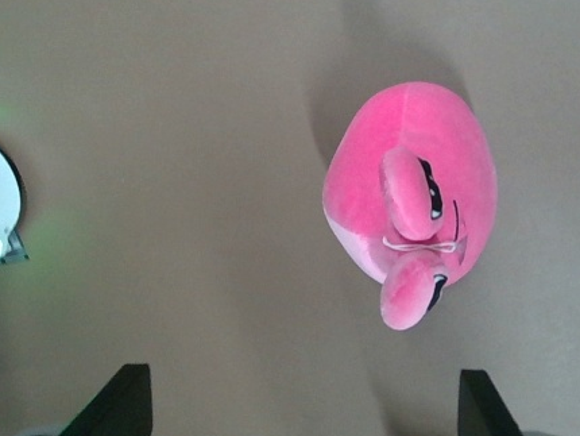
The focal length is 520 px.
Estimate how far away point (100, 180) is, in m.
0.595
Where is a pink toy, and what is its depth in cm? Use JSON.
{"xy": [410, 180], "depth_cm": 33.3}
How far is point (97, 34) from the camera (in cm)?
54.0
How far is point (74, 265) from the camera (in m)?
0.640
